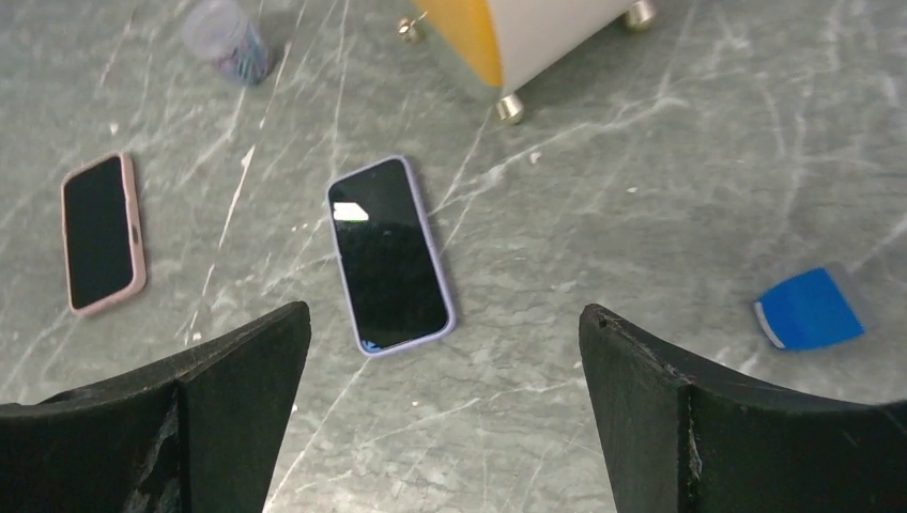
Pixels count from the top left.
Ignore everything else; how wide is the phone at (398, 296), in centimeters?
around 7.6 cm
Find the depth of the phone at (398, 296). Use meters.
around 0.343 m
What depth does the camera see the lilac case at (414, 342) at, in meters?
around 0.333 m
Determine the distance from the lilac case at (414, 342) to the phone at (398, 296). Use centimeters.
around 3.6 cm
